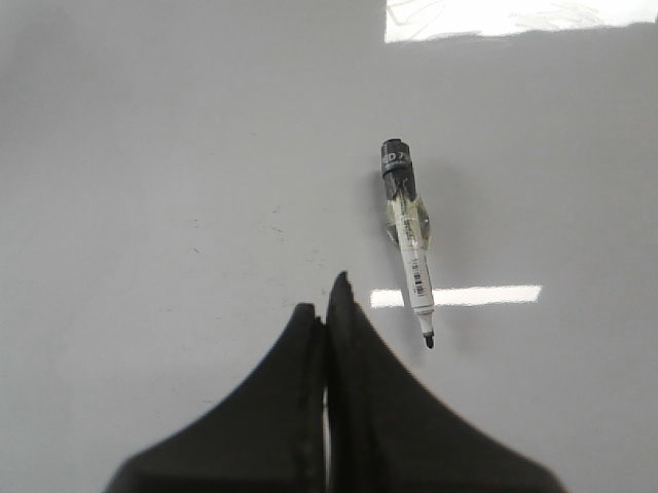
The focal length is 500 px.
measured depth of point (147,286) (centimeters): 34.7
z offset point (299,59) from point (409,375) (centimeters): 28.9
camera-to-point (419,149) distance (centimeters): 36.3
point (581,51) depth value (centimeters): 37.5
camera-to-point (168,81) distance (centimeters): 37.7
